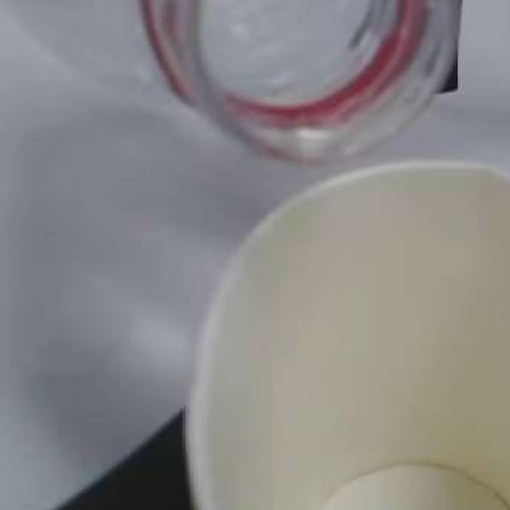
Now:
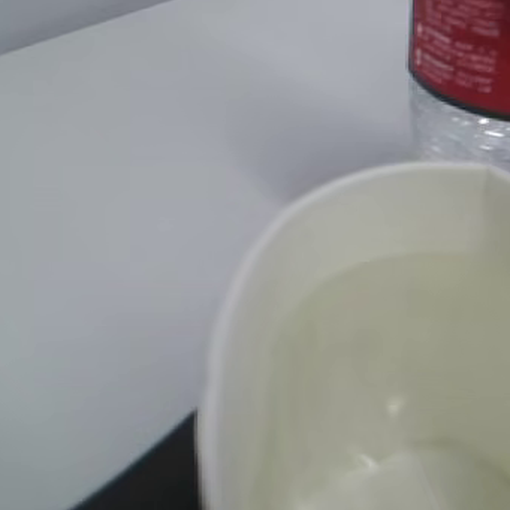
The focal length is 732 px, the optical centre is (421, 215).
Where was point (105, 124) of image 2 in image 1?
out of view
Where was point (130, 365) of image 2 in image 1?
out of view
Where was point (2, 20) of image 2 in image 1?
out of view
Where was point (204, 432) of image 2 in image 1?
on the gripper
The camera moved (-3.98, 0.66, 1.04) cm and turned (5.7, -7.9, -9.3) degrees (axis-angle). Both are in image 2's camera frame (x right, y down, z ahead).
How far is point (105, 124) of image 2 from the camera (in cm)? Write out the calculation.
In image 1: out of view, so can't triangulate
Estimated depth ≈ 33.0 cm
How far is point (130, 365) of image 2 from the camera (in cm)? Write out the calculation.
In image 1: out of view, so can't triangulate
Estimated depth ≈ 23.8 cm
